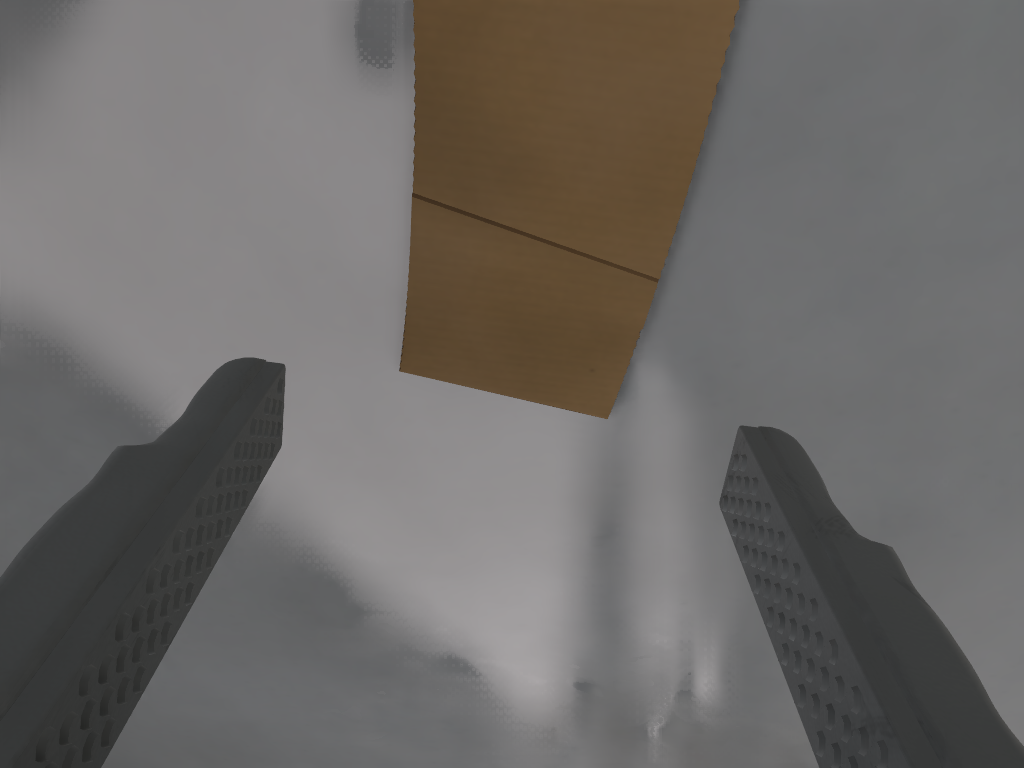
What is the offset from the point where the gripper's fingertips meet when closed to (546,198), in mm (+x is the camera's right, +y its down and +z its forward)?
(8, -49, 31)

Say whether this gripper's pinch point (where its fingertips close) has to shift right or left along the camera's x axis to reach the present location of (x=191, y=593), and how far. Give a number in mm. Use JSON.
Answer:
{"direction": "left", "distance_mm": 41}

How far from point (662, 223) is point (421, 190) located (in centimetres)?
5.3

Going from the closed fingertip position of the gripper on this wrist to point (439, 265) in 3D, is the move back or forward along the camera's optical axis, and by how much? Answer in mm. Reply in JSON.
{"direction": "forward", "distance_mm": 48}

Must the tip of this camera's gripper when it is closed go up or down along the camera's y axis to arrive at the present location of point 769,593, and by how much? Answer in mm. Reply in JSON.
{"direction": "down", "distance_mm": 22}

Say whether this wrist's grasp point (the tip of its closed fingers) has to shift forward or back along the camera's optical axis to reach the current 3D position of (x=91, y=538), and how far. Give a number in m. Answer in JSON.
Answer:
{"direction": "back", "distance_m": 0.063}

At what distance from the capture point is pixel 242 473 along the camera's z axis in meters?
0.139

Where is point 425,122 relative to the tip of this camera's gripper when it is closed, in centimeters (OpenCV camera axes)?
(-1.7, -6.2, 1.9)

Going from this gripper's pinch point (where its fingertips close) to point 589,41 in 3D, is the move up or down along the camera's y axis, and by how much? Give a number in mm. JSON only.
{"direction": "up", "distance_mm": 73}

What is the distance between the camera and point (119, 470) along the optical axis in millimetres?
121

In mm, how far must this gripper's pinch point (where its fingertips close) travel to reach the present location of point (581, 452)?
106

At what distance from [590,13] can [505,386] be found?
106 millimetres

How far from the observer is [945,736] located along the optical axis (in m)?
0.094

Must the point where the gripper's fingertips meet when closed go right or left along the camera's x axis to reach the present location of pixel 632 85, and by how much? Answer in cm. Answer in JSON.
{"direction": "right", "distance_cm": 2.4}

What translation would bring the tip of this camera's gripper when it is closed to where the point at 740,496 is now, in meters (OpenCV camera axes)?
(0.040, 0.010, -0.009)

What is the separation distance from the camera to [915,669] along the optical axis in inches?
4.10

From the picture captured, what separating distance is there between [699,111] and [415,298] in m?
0.082

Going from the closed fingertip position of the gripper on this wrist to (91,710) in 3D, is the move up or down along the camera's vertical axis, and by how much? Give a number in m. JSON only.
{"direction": "down", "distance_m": 0.023}

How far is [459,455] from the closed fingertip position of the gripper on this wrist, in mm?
110

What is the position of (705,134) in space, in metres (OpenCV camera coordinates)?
(0.039, -0.050, 0.187)
